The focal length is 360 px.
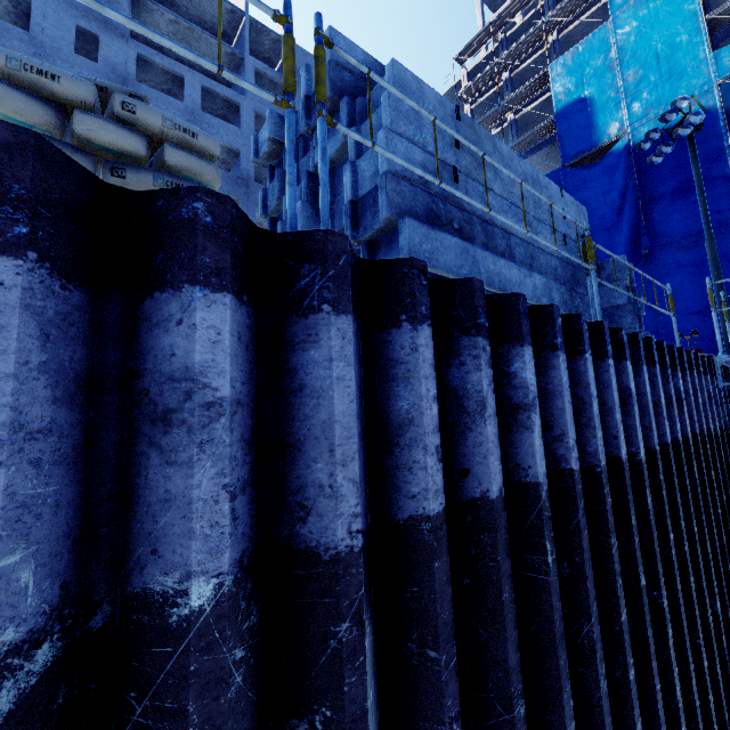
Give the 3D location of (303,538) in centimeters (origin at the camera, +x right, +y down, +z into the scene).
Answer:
(-22, 64, 134)

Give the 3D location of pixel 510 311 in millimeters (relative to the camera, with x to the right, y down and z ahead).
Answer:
(964, -352, 2420)

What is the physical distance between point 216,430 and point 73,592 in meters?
0.53

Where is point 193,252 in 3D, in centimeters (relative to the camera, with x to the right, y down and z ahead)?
(-55, -36, 116)

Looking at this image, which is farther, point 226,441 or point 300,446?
point 300,446

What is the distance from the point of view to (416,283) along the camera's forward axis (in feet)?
5.92

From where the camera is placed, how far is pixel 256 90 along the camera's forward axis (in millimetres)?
1770

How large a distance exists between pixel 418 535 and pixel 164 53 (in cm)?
4033

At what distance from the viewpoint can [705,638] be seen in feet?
13.5

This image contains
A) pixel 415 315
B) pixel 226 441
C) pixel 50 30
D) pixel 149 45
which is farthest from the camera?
pixel 149 45

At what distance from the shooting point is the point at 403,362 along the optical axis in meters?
1.75

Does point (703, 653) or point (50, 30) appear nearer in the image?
point (703, 653)

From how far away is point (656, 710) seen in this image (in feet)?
9.57

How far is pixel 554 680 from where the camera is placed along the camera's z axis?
2.11 m

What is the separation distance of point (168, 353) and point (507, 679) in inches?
86.6

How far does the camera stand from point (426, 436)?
169cm

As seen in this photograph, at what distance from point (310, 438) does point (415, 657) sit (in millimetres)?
1079

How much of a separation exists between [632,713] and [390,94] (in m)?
5.05

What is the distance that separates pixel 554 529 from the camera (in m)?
2.53

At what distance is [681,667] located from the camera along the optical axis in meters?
3.53

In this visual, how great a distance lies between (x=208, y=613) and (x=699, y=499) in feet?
19.7

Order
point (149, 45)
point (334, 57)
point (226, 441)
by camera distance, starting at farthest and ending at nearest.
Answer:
point (149, 45)
point (334, 57)
point (226, 441)

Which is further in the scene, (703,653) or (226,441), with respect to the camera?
(703,653)
